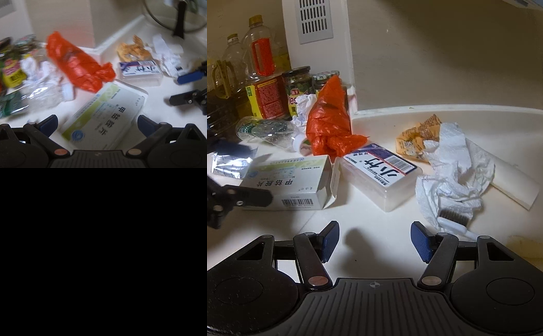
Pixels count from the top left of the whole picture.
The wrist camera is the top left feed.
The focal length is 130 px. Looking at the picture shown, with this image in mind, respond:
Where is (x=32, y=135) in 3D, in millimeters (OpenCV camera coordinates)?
(-49, 36, 72)

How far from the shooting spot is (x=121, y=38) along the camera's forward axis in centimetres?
31.6

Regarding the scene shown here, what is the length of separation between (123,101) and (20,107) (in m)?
0.160

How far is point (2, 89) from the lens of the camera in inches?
9.43

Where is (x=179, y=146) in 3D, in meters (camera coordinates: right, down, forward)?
(0.045, 0.036, 0.057)

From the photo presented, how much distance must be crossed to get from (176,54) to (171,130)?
30.1cm

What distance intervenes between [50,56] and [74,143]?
173mm

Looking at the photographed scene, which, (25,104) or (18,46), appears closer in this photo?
(25,104)

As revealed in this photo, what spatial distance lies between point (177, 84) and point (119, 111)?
167mm

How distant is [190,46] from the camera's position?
14.85 inches

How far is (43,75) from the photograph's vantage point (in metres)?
0.244

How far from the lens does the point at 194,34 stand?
459mm

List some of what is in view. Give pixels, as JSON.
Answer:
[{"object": "glass lid", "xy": [179, 7]}]

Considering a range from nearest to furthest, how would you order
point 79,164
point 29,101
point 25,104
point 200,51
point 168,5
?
point 79,164
point 25,104
point 29,101
point 200,51
point 168,5

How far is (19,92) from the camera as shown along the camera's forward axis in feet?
0.654

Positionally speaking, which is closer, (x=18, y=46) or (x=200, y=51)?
(x=18, y=46)

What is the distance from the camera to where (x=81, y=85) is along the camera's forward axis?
21.8cm

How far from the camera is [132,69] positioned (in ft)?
0.758
